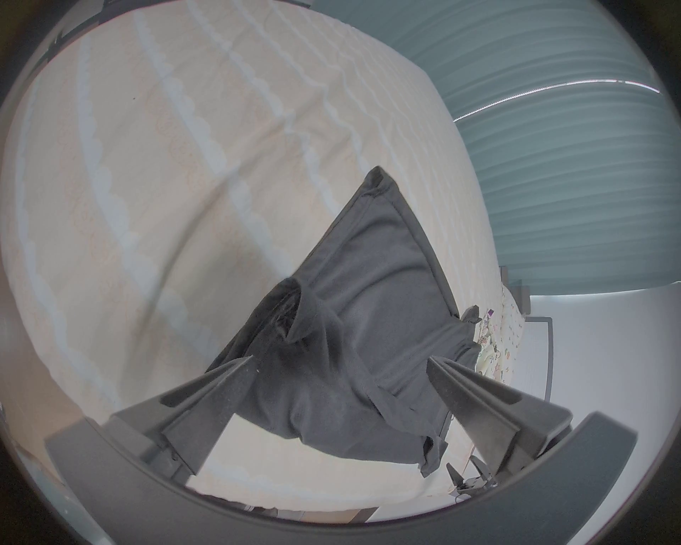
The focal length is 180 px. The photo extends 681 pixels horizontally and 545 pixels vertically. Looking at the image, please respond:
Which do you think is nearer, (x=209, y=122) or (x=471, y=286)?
(x=209, y=122)

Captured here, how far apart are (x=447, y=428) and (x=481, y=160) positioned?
5.374ft

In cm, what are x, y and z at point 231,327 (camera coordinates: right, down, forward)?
(-7.3, 3.7, 11.2)

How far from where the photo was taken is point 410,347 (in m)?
0.231

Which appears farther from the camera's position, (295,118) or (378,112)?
(378,112)

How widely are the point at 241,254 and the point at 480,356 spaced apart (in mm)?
715

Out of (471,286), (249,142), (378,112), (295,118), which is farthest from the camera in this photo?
(471,286)

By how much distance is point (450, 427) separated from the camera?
412 mm

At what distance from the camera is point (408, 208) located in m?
0.240

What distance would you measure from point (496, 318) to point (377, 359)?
1.162m

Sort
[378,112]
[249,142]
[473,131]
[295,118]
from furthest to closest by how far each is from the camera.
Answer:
[473,131], [378,112], [295,118], [249,142]

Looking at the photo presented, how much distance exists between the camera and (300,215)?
15.1 centimetres

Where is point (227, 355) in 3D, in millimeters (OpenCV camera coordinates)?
(-74, 55, 105)

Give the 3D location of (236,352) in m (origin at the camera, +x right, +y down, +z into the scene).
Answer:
(-0.069, 0.053, 0.107)

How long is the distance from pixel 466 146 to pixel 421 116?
1.116 m

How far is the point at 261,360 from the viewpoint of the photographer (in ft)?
0.379

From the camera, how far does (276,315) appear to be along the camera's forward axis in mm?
126

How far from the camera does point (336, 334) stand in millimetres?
150

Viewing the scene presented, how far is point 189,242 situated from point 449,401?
0.558ft

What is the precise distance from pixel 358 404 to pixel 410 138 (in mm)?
440

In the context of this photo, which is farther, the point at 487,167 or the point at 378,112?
the point at 487,167

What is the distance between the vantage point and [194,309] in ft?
0.319

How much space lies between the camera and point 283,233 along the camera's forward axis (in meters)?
0.141
